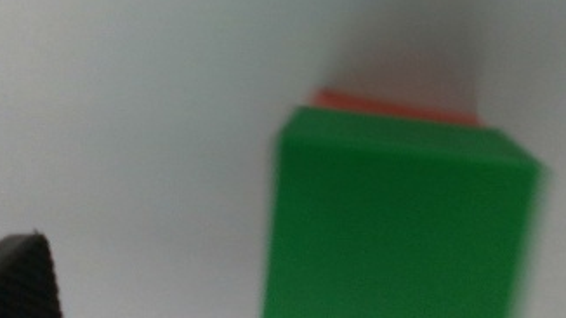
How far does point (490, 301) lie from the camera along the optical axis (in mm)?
151

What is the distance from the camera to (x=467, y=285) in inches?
5.92

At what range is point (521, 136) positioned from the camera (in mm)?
234

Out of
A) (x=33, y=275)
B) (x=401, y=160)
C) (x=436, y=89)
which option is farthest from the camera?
(x=436, y=89)

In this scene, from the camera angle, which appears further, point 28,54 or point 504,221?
point 28,54

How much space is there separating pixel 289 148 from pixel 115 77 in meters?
0.108

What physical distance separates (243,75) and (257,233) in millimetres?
49

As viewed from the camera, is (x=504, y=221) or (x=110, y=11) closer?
(x=504, y=221)

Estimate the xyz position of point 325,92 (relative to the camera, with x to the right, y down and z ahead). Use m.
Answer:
(0.013, -0.020, 0.237)

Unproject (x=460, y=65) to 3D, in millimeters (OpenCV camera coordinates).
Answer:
(53, -28, 232)

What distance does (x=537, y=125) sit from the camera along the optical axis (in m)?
0.233

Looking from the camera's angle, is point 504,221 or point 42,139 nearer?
point 504,221

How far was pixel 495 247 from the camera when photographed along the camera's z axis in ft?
0.491

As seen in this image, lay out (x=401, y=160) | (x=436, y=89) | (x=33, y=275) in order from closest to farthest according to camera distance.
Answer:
1. (x=33, y=275)
2. (x=401, y=160)
3. (x=436, y=89)

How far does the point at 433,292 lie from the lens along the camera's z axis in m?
0.151

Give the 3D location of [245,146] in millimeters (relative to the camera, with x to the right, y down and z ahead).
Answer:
(-11, -4, 242)

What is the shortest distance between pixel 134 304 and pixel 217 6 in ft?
0.318

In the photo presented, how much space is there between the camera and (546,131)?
233 mm

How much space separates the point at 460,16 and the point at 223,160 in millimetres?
84

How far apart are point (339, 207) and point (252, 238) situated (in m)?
0.102

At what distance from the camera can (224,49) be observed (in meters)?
0.236

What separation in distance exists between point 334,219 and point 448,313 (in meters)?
0.029

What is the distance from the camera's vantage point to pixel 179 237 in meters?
0.248
